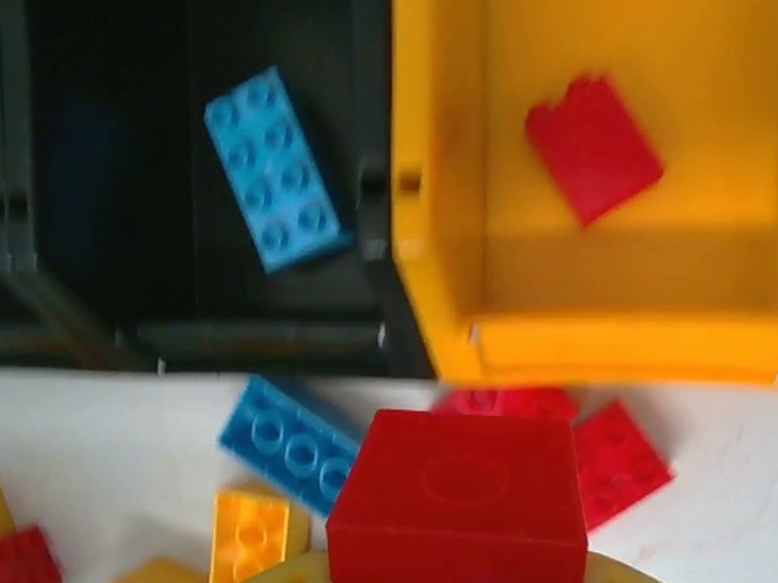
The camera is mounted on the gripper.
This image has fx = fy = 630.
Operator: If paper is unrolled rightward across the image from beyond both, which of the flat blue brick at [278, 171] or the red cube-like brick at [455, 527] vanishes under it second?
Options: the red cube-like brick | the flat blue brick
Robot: the red cube-like brick
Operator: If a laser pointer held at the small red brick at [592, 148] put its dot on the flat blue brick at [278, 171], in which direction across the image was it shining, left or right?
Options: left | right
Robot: left
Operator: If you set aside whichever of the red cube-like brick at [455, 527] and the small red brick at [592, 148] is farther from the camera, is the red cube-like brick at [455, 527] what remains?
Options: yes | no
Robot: yes
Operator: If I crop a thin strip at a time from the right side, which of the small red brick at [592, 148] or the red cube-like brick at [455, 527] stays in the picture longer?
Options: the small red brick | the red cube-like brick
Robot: the red cube-like brick
